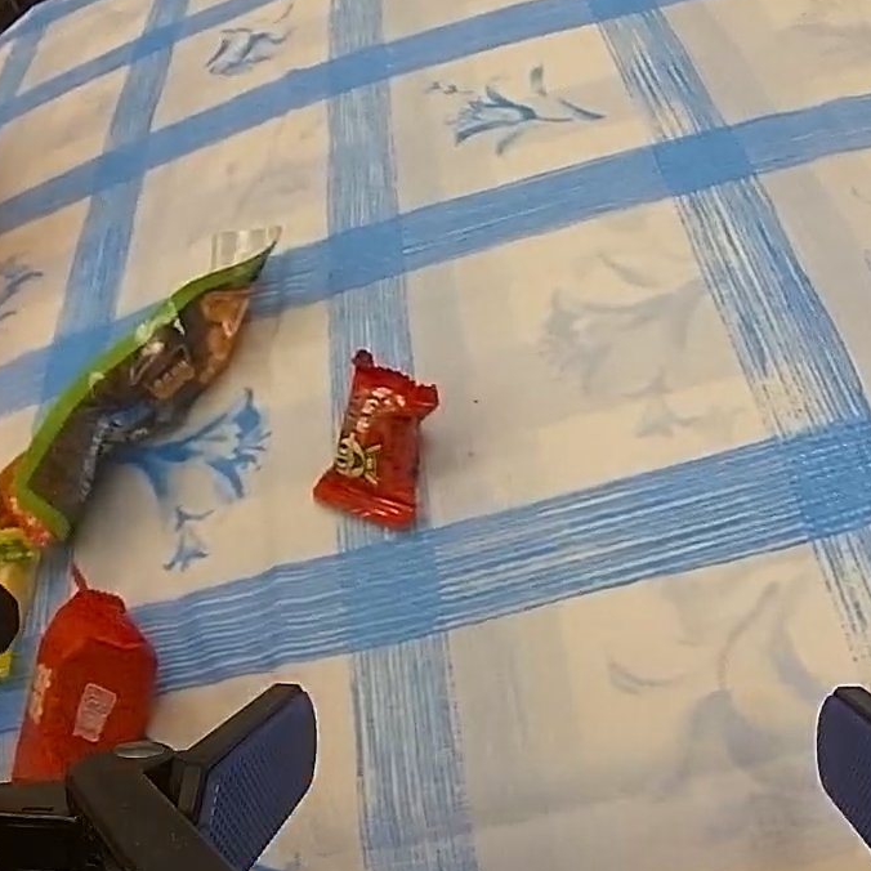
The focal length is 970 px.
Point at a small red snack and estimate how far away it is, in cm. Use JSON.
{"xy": [373, 477], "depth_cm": 23.7}
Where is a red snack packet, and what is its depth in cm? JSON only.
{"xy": [93, 669], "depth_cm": 20.4}
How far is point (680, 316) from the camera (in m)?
0.26
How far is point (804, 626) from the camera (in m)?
0.20
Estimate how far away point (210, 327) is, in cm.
27.3
